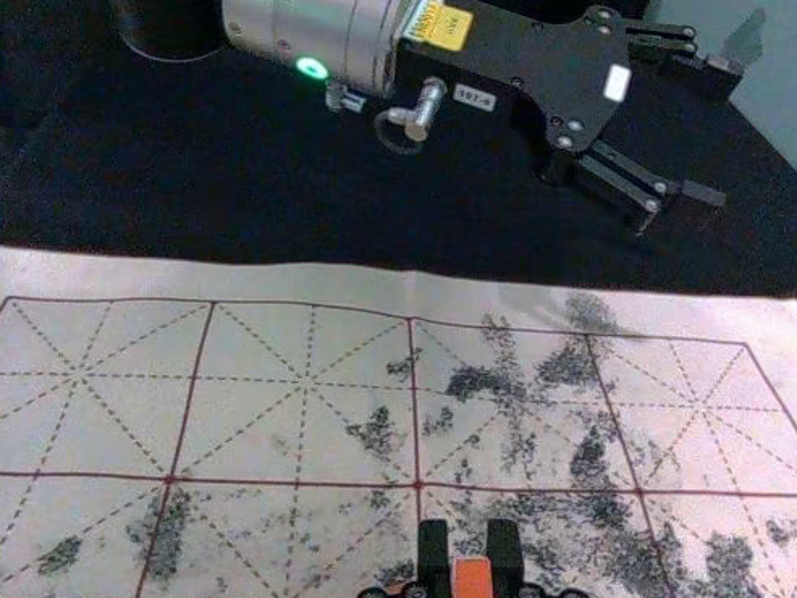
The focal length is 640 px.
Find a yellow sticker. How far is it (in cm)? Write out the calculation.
Position in the image: (450, 29)
Edges: (417, 15), (467, 34)
Size in the image = √((467 − 417)² + (34 − 15)²) = 53 px
Actual size ≈ 2.3 cm
Distance = focal length × actual size ÷ size in the image = 640 × 2.3 ÷ 53 = 27.8 cm
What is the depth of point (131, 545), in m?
0.228
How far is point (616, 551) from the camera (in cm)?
25.8
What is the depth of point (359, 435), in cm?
27.9
